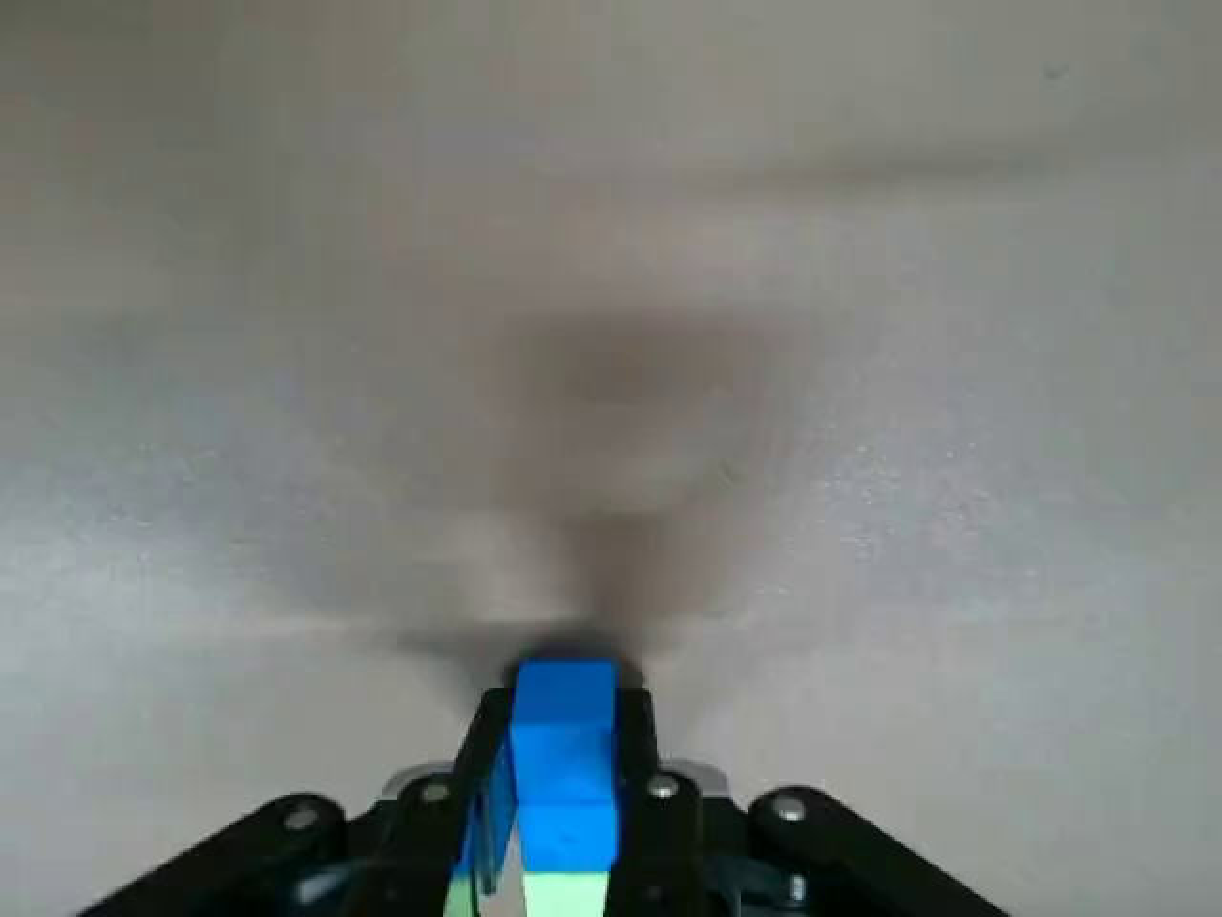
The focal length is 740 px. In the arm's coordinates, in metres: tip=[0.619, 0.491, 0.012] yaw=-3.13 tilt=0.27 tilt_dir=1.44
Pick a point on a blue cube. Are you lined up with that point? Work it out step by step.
Blue cube: at (566, 738)
Spot straight below the gripper: (573, 720)
Offset right in the image ≈ 0.001 m
Offset up in the image ≈ 0.014 m, ignoring height (the point only appears below the landing spot because of the viewpoint)
Image right, in the arm's axes = (cos(yaw), sin(yaw)) = (cos(-3.13), sin(-3.13)) = (-1.000, -0.012)
Image up, in the arm's axes = (-sin(yaw), cos(yaw)) = (0.012, -1.000)
Move = offset right * image right + offset up * image up = 0.001 * (-1.000, -0.012) + 0.014 * (0.012, -1.000) = (-0.001, -0.014) m
New position = tip + move = (0.619, 0.491) + (-0.001, -0.014) = (0.618, 0.477) m
Distance to move = sqrt((-0.001)^2 + (-0.014)^2) = 0.014 m
Lined up (within 0.02 m)? 0.014 < 0.02, so yes
